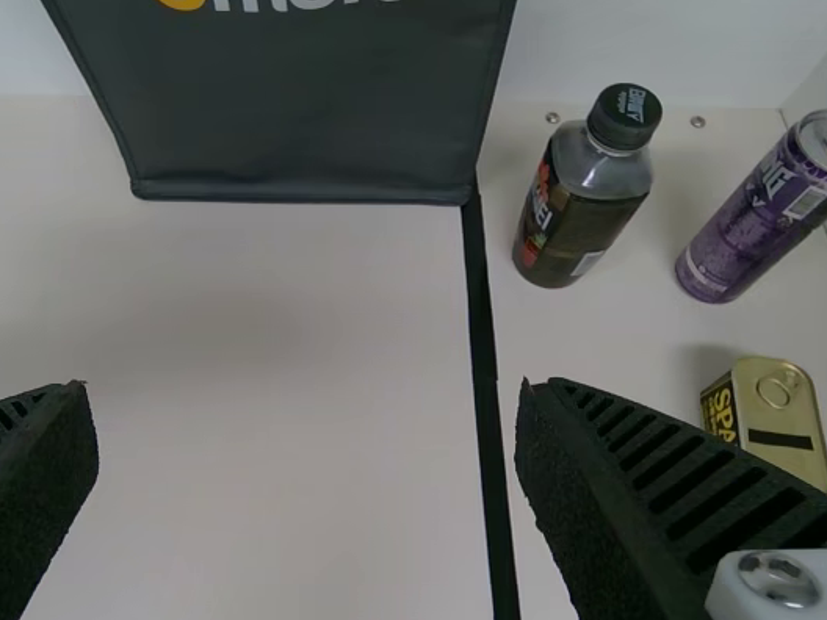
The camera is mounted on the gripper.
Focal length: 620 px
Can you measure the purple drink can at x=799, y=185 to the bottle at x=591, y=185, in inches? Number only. 5.0
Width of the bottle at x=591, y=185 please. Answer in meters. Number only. 0.072
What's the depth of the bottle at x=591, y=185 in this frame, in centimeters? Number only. 39.8
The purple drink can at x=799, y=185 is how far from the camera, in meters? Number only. 0.383
